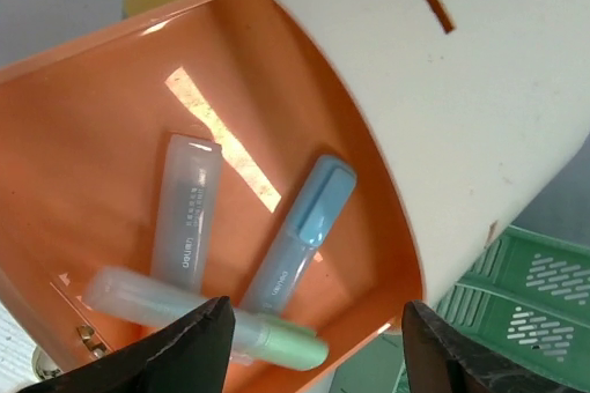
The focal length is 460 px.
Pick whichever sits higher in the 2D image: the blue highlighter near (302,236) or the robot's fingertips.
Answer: the blue highlighter near (302,236)
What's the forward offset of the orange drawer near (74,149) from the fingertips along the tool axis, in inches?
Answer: 2.2 in
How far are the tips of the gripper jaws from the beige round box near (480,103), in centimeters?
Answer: 11.7 cm
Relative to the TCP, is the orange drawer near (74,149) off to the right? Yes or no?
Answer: no
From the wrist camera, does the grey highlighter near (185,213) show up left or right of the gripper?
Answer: left
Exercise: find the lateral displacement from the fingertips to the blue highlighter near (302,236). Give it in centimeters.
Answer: 1.0 cm left
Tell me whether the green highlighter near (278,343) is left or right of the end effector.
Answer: left
